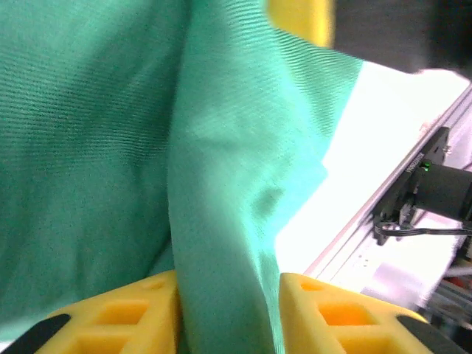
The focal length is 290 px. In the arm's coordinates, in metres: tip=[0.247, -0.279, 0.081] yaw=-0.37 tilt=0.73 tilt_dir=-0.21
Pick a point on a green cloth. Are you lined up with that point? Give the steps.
Green cloth: at (161, 118)
Going straight down, the gripper lands at: (150, 220)
Offset right in the picture ≈ 0.010 m
Offset up in the picture ≈ 0.046 m
Picture right, in the arm's axes = (cos(yaw), sin(yaw)) = (cos(-0.37), sin(-0.37)) = (0.932, -0.362)
Picture up, in the arm's axes = (-sin(yaw), cos(yaw)) = (0.362, 0.932)
Move = offset right × picture right + offset up × picture up = 0.010 × (0.932, -0.362) + 0.046 × (0.362, 0.932) = (0.026, 0.039) m
Goal = tip + move = (0.247, -0.279) + (0.026, 0.039) = (0.273, -0.240) m
Distance to move = √(0.026² + 0.039²) = 0.047 m
Lined up (within 0.02 m)? 0.047 ≥ 0.02, so no
